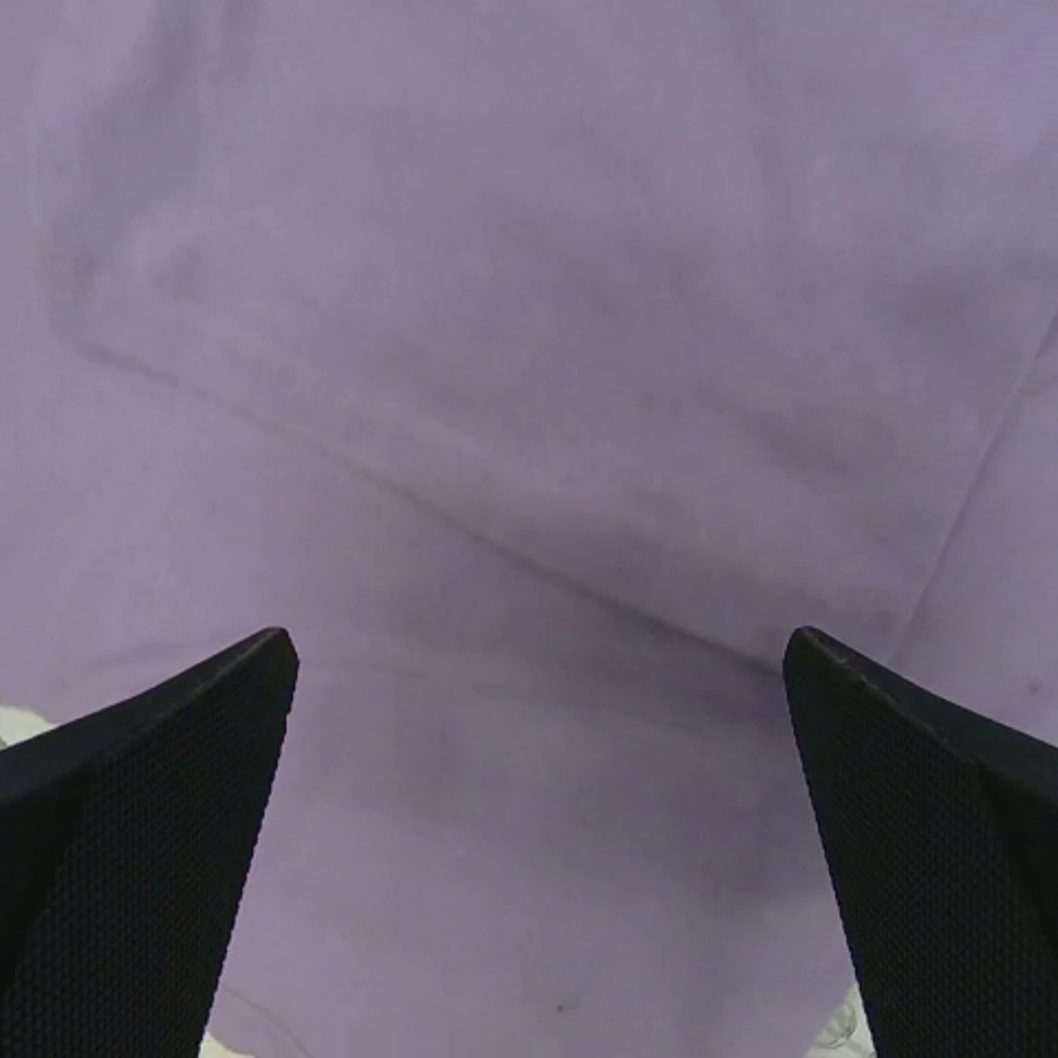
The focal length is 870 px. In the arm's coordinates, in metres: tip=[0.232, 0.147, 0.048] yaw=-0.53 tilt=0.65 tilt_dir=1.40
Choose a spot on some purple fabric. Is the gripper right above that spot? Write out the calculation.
Purple fabric: at (536, 353)
Spot straight below the gripper: (584, 584)
Offset right in the picture ≈ -0.010 m
Offset up in the picture ≈ 0.047 m
Picture right, in the arm's axes = (cos(yaw), sin(yaw)) = (cos(-0.53), sin(-0.53)) = (0.863, -0.506)
Picture up, in the arm's axes = (-sin(yaw), cos(yaw)) = (0.506, 0.863)
Move = offset right × picture right + offset up × picture up = -0.010 × (0.863, -0.506) + 0.047 × (0.506, 0.863) = (0.015, 0.046) m
Goal = tip + move = (0.232, 0.147) + (0.015, 0.046) = (0.247, 0.193) m
Length of the move = √(0.015² + 0.046²) = 0.048 m
Lined up (within 0.02 m)? 0.048 ≥ 0.02, so no
